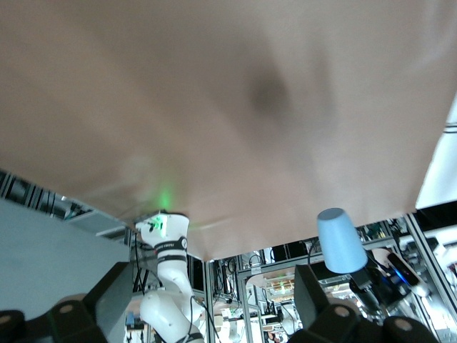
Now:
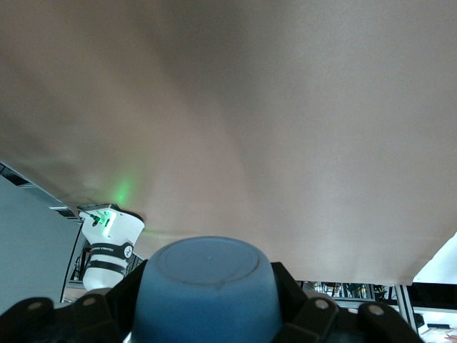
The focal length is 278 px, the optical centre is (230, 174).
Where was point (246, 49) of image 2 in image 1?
[250, 74]
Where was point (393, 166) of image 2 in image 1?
[369, 121]
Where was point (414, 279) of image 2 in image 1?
[416, 206]
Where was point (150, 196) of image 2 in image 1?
[191, 194]
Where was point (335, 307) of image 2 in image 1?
on the gripper
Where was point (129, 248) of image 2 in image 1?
[184, 240]
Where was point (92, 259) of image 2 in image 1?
[159, 256]
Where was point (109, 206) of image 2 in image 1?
[159, 212]
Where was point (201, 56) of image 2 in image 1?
[221, 86]
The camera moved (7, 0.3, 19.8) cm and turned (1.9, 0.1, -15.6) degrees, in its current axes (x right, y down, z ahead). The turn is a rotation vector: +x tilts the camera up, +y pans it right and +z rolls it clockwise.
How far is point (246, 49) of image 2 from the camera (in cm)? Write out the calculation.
Same point in image 1: (250, 74)
Lens distortion: small
Without the rotation = (250, 74) rotated by (-1.9, -0.1, 15.6) degrees = (274, 93)
Shift in y = 93 − 49 = 44 px
Pixels from centre = 93 − 174 = -81 px
Depth = (focal length × move down − pixels from centre × move ahead) / shift = (278 × 0.3 − (-81) × 19.8) / 44 = (83.4 − (-1603.8)) / 44 = 1687.2 / 44 = 38.3 cm
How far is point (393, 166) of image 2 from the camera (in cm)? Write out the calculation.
Same point in image 1: (369, 121)
Lens distortion: small
Without the rotation = (369, 121) rotated by (-1.9, -0.1, 15.6) degrees = (376, 169)
Shift in x = 376 − 393 = -17 px
Pixels from centre = 376 − 230 = 146 px
Depth = (focal length × move right − pixels from centre × move ahead) / shift = (278 × 7 − 146 × 19.8) / (-17) = (1946 − 2890.8) / (-17) = -944.8 / (-17) = 55.6 cm
